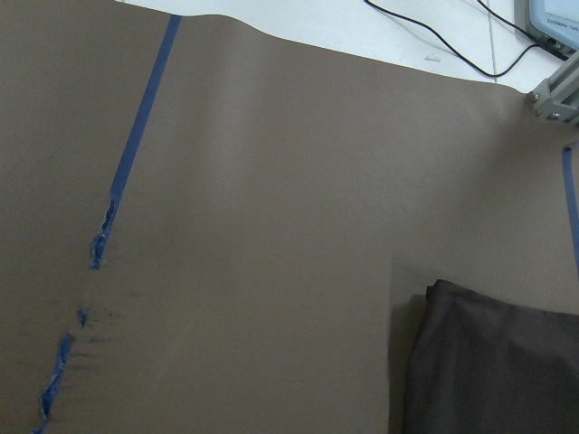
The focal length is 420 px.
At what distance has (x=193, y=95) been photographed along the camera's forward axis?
1.218 ft

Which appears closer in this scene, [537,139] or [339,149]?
[339,149]

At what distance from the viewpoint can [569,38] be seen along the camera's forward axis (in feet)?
2.00

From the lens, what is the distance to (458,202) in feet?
1.23

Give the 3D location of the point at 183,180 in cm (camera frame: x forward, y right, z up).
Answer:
(33.8, -8.6, 3.1)

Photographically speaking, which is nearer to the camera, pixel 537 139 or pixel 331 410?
pixel 331 410

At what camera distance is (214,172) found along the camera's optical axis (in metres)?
0.35

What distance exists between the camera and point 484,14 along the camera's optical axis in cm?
64.1

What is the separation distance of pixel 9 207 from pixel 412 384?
0.32 meters

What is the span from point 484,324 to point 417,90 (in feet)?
0.75

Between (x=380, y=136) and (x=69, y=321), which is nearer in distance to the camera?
(x=69, y=321)

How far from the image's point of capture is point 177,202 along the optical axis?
330 millimetres

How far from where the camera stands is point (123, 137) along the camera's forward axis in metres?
0.34

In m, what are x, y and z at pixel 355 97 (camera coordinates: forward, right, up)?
(0.401, 0.062, 0.117)

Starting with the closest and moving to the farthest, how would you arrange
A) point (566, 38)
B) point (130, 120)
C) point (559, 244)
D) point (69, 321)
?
point (69, 321)
point (130, 120)
point (559, 244)
point (566, 38)

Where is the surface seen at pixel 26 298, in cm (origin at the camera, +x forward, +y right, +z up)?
(28.5, -17.9, -5.4)

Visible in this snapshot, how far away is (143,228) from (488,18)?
1.999ft

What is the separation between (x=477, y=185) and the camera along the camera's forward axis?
0.39m

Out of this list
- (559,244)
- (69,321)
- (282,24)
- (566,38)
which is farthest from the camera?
(566,38)

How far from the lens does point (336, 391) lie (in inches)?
11.67

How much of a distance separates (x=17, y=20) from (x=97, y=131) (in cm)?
13.9

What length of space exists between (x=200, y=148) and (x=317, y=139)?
4.04 inches

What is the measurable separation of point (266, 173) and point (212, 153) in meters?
0.05
